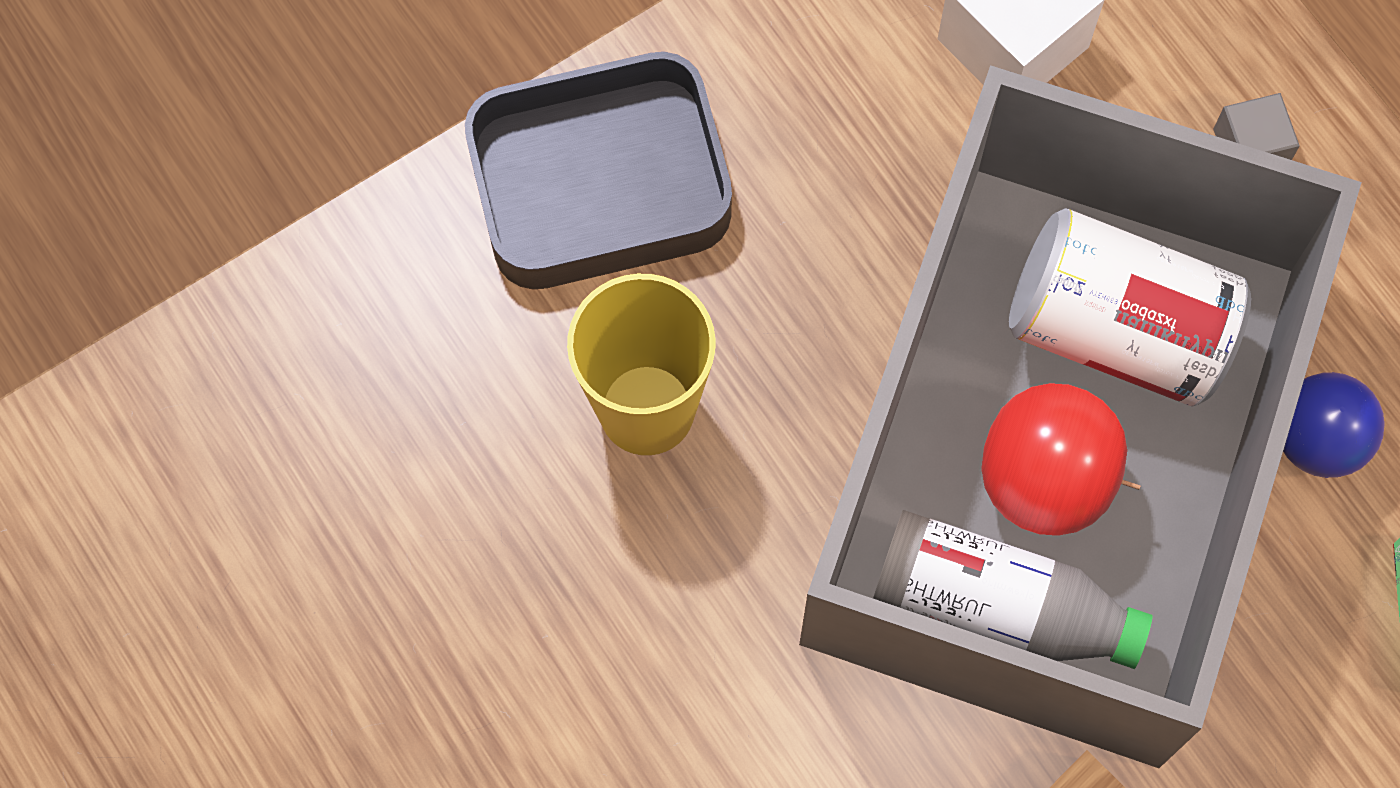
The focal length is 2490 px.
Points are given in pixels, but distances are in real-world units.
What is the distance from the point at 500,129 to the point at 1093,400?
374mm

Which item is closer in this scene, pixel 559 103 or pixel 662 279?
pixel 662 279

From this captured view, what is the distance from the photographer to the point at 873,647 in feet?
4.193

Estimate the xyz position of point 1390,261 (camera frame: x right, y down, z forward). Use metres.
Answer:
(0.387, -0.074, 1.398)

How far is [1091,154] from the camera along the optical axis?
1342 mm

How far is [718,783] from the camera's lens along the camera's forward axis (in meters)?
1.311

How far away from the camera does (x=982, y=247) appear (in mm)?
1399

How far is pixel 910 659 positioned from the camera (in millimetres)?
1275

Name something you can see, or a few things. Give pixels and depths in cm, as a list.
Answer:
- bottle (1006,594): 128.6 cm
- block (1259,126): 138.7 cm

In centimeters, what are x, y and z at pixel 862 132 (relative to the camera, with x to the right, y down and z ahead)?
(9.3, -14.9, 142.4)

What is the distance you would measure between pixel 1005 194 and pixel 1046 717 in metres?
0.304

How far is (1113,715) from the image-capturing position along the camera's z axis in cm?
123.6

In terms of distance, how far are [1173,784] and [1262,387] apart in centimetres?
21.8

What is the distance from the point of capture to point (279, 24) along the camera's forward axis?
2.200 m

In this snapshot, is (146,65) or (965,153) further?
(146,65)

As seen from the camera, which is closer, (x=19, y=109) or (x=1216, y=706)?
(x=1216, y=706)

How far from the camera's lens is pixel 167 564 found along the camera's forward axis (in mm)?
1349

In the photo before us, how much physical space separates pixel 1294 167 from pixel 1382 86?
0.949 metres
